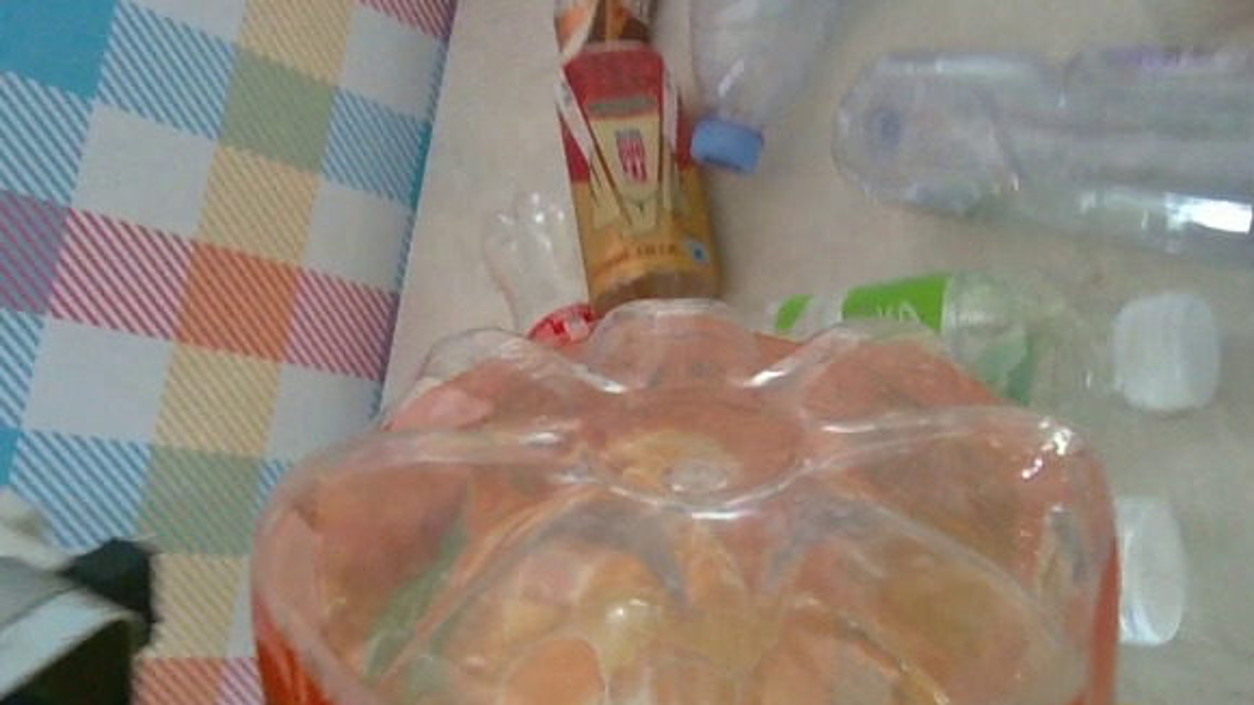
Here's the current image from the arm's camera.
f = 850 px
The white cap at pixel x=1164, y=342 is approximately 0.028 m in width.
The estimated depth of the white cap at pixel x=1164, y=342 from the camera is 0.224 m.
